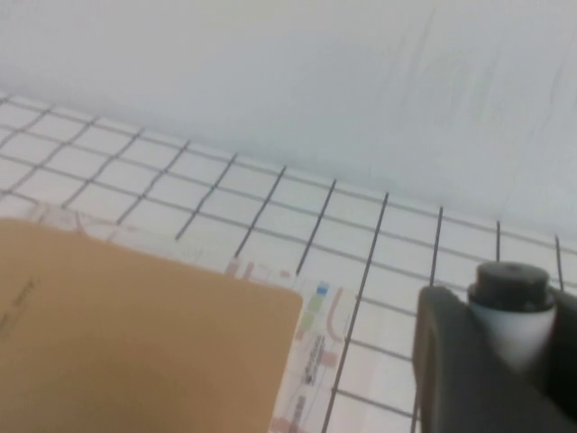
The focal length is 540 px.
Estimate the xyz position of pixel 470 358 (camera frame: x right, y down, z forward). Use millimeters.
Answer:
(29, 21, 85)

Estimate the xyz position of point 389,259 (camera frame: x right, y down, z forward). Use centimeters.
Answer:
(8.4, 2.9, 42.6)

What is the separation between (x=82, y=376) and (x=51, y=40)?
0.360m

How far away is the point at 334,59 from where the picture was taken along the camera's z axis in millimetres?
441

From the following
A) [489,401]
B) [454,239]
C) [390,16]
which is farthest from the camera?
[454,239]

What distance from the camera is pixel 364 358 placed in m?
0.351

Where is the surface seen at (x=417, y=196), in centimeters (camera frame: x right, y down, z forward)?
(12.2, -2.4, 48.9)

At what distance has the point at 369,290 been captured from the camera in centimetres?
39.8

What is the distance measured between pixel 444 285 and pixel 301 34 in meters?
0.226

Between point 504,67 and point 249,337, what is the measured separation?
10.64 inches

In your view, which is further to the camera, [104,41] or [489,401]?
[104,41]

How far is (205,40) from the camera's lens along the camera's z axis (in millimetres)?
470

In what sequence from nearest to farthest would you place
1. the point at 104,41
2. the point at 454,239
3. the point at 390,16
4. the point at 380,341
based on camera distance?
the point at 380,341 → the point at 390,16 → the point at 454,239 → the point at 104,41

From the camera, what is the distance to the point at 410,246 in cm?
44.0

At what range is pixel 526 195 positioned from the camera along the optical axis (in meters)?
0.455

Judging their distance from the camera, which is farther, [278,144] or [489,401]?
[278,144]

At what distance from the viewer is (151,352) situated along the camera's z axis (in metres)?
0.311

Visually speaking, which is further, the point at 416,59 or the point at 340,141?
the point at 340,141

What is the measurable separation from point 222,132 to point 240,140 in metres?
0.019

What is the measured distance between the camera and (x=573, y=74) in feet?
1.279

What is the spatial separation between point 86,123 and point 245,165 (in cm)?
17.2

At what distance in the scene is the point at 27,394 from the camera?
0.287 metres

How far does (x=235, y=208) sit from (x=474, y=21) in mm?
231
